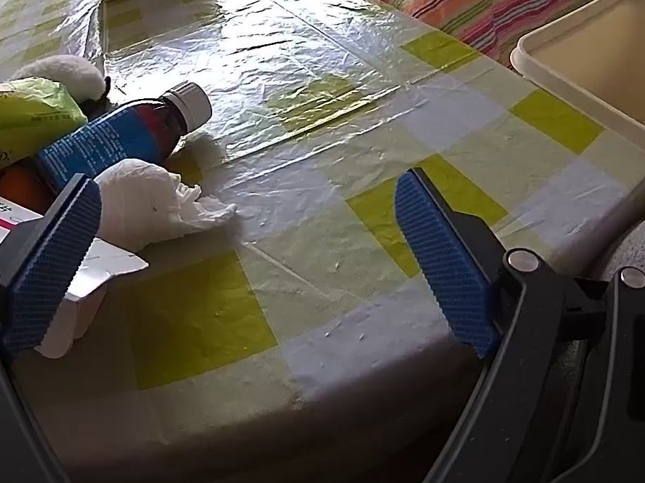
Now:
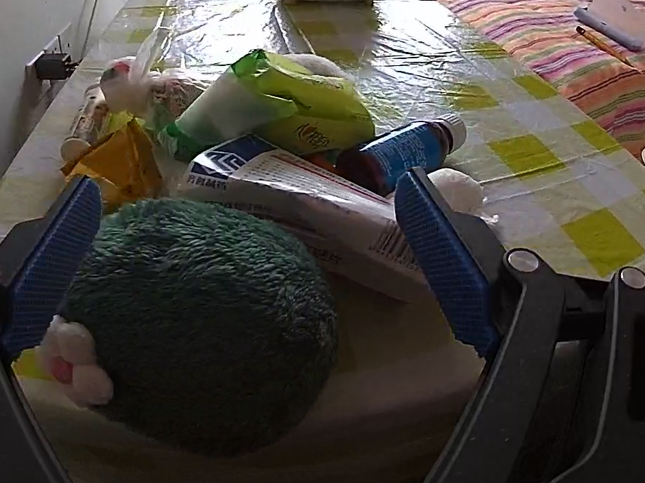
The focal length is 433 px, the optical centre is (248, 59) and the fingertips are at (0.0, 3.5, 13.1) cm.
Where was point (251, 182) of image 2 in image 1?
out of view
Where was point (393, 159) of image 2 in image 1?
[69, 159]
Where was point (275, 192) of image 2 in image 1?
out of view
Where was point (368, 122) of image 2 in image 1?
[64, 119]
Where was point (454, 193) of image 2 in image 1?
[121, 192]
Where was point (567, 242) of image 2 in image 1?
[353, 226]
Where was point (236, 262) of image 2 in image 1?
out of view
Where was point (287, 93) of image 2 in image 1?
out of view
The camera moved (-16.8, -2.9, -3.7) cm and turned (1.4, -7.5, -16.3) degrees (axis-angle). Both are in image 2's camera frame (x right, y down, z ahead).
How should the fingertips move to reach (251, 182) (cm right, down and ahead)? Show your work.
Same point in image 1: out of view, so can't triangulate
Depth ≈ 18.3 cm
Right of the camera ≈ 0.2 cm
Down from the camera ≈ 5.4 cm
Offset = (right, down, depth) - fingertips = (0.2, 5.4, 18.3) - (0.0, 3.5, 13.1) = (0.2, 1.9, 5.2) cm
If I closed now, would that point be between the fingertips? no
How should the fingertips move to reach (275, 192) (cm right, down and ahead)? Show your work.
Same point in image 1: out of view, so can't triangulate
Depth ≈ 18.0 cm
Right of the camera ≈ 1.2 cm
Down from the camera ≈ 5.7 cm
Offset = (right, down, depth) - fingertips = (1.2, 5.7, 18.0) - (0.0, 3.5, 13.1) = (1.2, 2.2, 4.9) cm
If I closed now, would that point be between the fingertips? no
